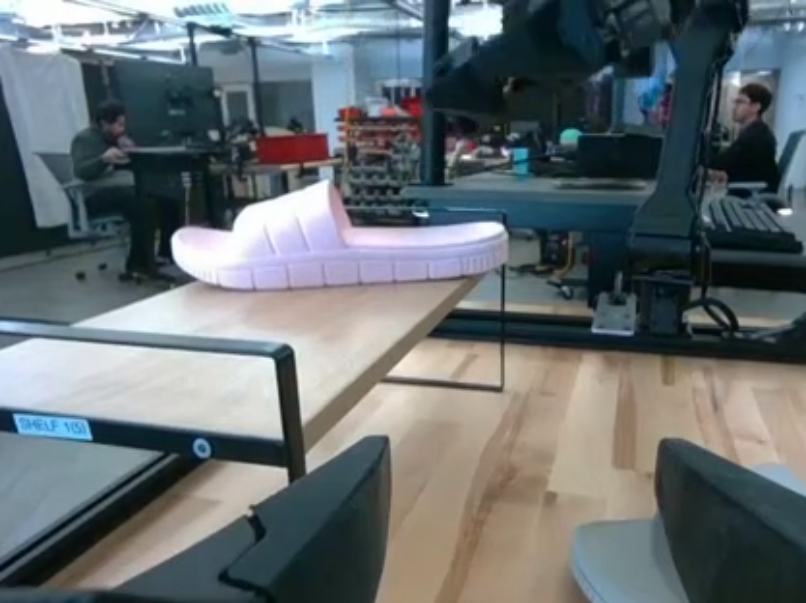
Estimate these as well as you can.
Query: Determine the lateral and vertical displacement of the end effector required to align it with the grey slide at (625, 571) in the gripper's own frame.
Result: right by 7.3 cm; down by 16.8 cm
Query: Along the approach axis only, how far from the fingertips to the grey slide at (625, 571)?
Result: about 17.8 cm
